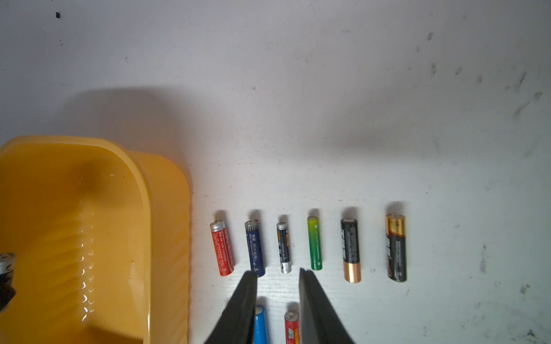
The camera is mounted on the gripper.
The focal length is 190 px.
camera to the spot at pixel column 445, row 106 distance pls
6.1 inches.

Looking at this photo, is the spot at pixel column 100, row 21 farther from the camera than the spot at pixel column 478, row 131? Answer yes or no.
Yes.

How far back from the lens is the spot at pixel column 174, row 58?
7.7 inches.

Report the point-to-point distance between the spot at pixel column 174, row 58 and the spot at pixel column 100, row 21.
4.0 inches.

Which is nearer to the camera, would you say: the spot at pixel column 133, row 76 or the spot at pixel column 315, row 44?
The spot at pixel column 315, row 44.

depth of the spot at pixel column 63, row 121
8.8 inches.

